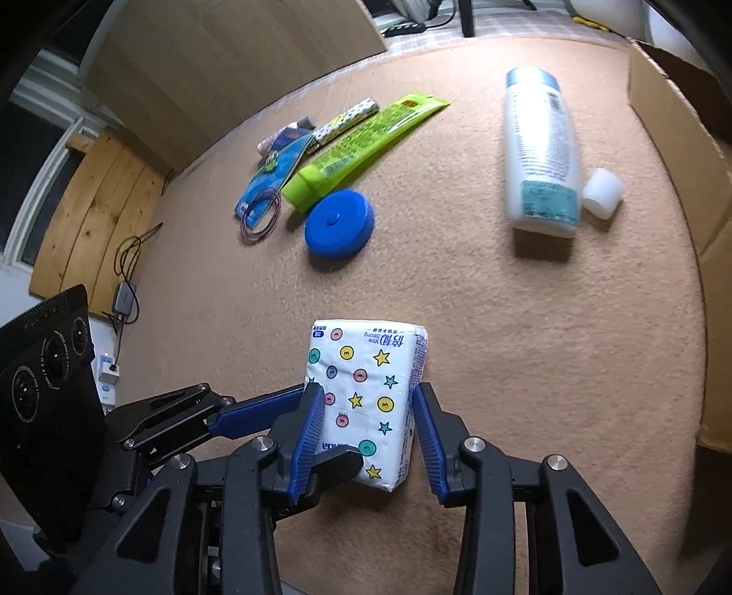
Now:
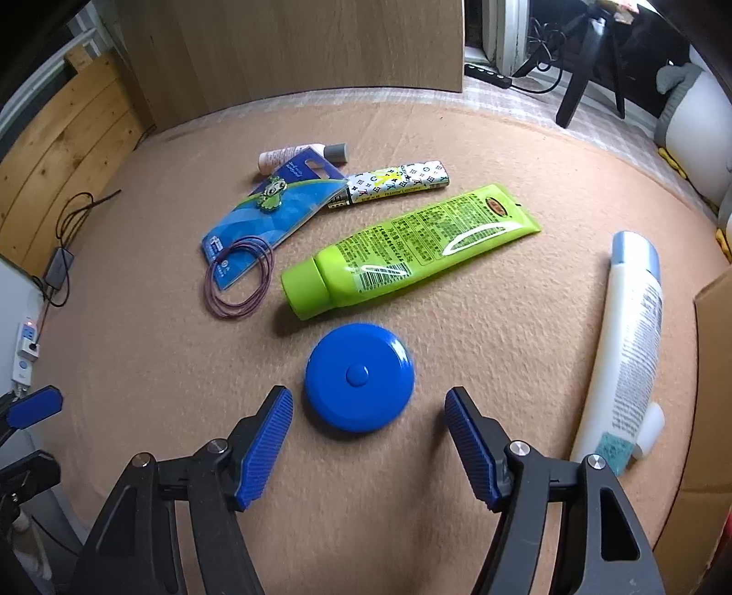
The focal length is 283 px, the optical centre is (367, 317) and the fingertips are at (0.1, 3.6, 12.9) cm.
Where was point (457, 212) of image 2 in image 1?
[382, 117]
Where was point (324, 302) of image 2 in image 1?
[309, 194]
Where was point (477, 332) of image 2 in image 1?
[412, 173]
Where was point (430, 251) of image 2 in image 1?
[366, 142]
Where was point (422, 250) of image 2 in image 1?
[362, 144]
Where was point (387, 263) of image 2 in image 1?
[341, 158]
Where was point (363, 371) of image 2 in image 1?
[337, 215]
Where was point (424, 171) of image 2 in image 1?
[360, 107]
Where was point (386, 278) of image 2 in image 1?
[341, 165]
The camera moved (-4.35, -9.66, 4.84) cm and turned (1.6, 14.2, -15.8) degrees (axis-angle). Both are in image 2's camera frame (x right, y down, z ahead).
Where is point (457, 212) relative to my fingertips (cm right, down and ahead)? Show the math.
Match in image 1: (382, 117)
Lens distortion: too large to triangulate
Depth by eye ≈ 15.0 cm
Right of the camera ≈ 5.2 cm
Down from the camera ≈ -6.1 cm
Offset = (right, down, depth) − fingertips = (5.2, -6.1, 15.0) − (0.1, 3.6, 12.9) = (5.1, -9.7, 2.1) cm
Between the fingers? no
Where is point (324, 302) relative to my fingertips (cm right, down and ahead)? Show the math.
Match in image 1: (309, 194)
Lens distortion: too large to triangulate
Depth by eye ≈ 13.6 cm
Right of the camera = (x − centre x) × depth / focal length = (324 − 367) × 13.6 / 283 = -2.1 cm
Down from the camera = (y − centre y) × depth / focal length = (302 − 317) × 13.6 / 283 = -0.7 cm
Offset = (right, down, depth) − fingertips = (-2.1, -0.7, 13.6) − (0.1, 3.6, 12.9) = (-2.2, -4.3, 0.7) cm
Between the fingers? no
